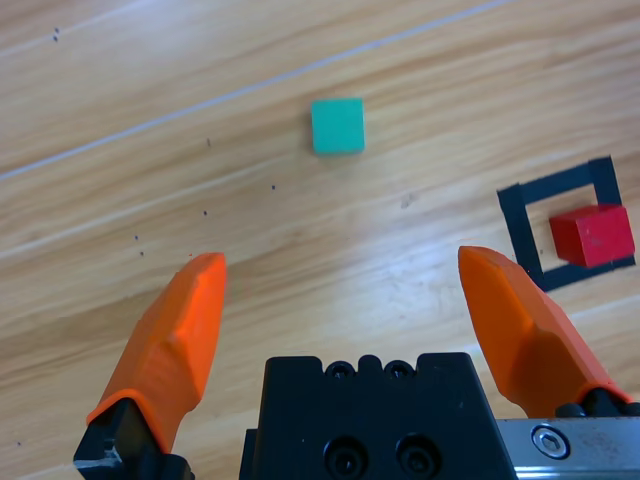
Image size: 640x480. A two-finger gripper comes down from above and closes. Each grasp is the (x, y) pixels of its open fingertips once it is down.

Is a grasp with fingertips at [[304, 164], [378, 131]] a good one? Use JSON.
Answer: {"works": true}

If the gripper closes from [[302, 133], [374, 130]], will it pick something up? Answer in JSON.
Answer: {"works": true}

